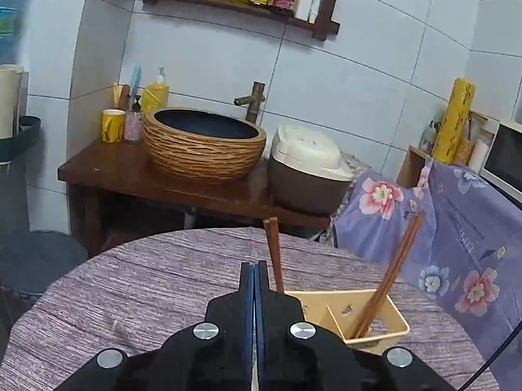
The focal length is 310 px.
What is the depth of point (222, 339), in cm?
7.5
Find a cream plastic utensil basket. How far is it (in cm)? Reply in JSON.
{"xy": [373, 319], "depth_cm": 33.2}
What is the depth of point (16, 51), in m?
0.640
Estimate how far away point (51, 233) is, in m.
0.869
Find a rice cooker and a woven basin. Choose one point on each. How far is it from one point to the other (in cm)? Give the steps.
Rice cooker: at (308, 176), depth ≈ 77.9 cm
Woven basin: at (203, 144), depth ≈ 78.7 cm
Gap in the image plane ≈ 28.3 cm
Depth gap = 78.7 - 77.9 = 0.8 cm
Distance = sqrt(gap in the image plane^2 + depth gap^2) = sqrt(28.3^2 + 0.8^2) = 28.3 cm
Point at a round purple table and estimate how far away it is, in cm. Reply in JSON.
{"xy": [132, 302], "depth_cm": 41.9}
